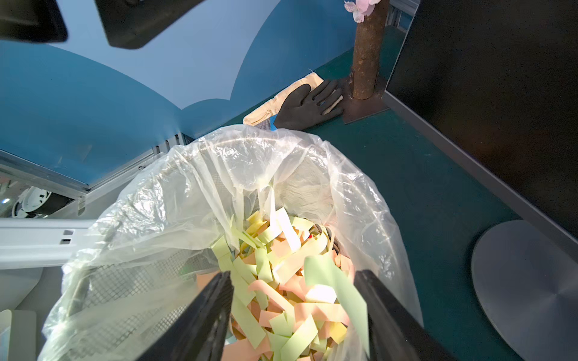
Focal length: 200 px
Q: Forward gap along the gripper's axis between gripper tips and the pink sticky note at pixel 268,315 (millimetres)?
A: 94 mm
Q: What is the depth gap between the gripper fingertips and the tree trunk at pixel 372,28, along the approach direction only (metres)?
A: 0.367 m
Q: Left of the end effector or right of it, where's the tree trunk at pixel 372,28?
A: right
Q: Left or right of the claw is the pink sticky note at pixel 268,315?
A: left
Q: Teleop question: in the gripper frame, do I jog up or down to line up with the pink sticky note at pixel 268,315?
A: down
